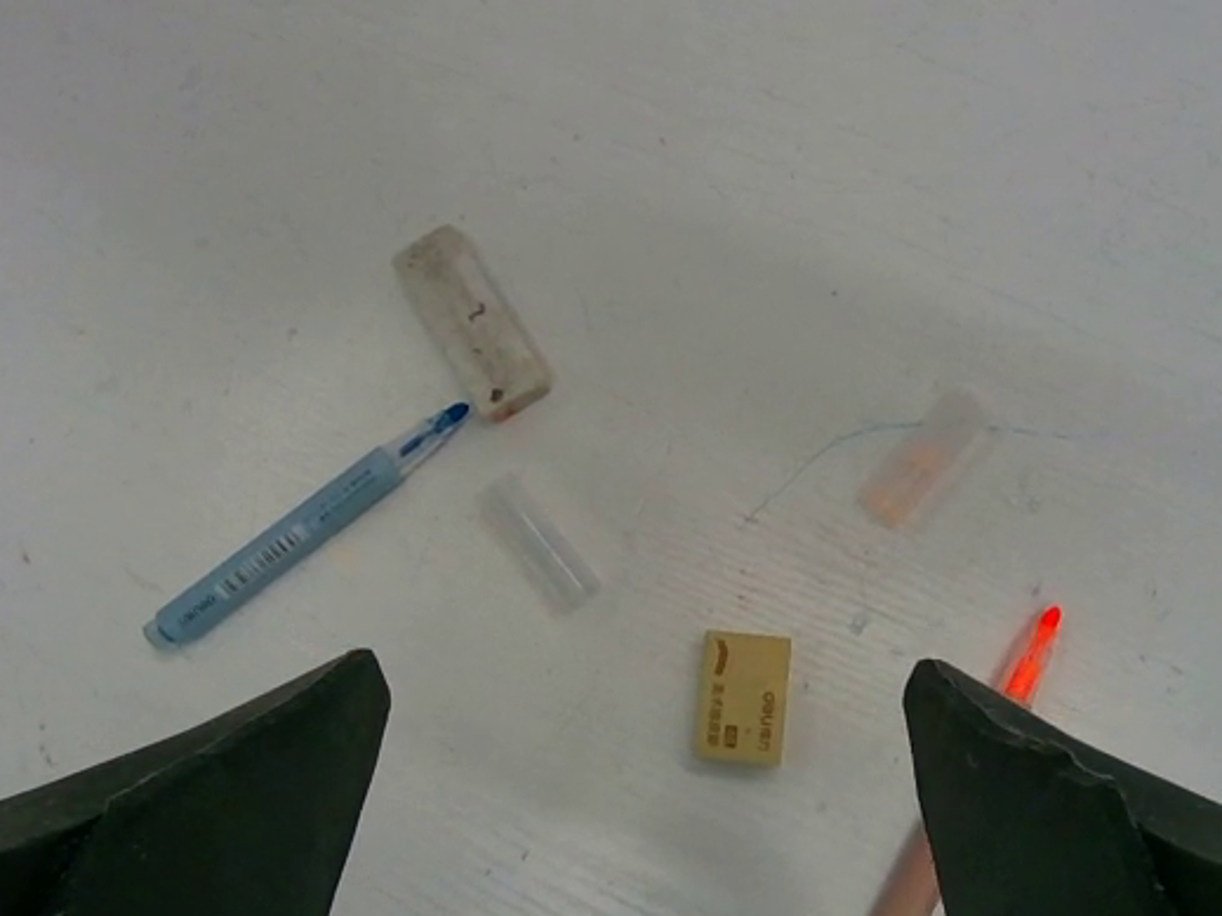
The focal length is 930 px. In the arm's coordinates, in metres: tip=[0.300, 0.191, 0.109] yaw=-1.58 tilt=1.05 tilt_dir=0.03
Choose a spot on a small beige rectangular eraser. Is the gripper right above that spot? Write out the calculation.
Small beige rectangular eraser: at (745, 669)
Where the gripper would land: (683, 701)
Offset right in the image ≈ 0.016 m
Offset up in the image ≈ 0.007 m
Image right, in the arm's axes = (cos(yaw), sin(yaw)) = (cos(-1.58), sin(-1.58)) = (-0.009, -1.000)
Image up, in the arm's axes = (-sin(yaw), cos(yaw)) = (1.000, -0.009)
Move = offset right × image right + offset up × image up = 0.016 × (-0.009, -1.000) + 0.007 × (1.000, -0.009) = (0.007, -0.016) m
New position = tip + move = (0.300, 0.191) + (0.007, -0.016) = (0.307, 0.175) m
Length of the move = √(0.007² + (-0.016)²) = 0.017 m
Lined up (within 0.02 m)? 0.017 < 0.02, so yes
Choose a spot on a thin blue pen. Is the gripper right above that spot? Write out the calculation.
Thin blue pen: at (380, 472)
Where the gripper would land: (683, 701)
Offset right in the image ≈ -0.082 m
Offset up in the image ≈ 0.060 m
Image right, in the arm's axes = (cos(yaw), sin(yaw)) = (cos(-1.58), sin(-1.58)) = (-0.009, -1.000)
Image up, in the arm's axes = (-sin(yaw), cos(yaw)) = (1.000, -0.009)
Move = offset right × image right + offset up × image up = -0.082 × (-0.009, -1.000) + 0.060 × (1.000, -0.009) = (0.061, 0.081) m
New position = tip + move = (0.300, 0.191) + (0.061, 0.081) = (0.361, 0.272) m
Length of the move = √(0.061² + 0.081²) = 0.101 m
Lined up (within 0.02 m)? 0.101 ≥ 0.02, so no
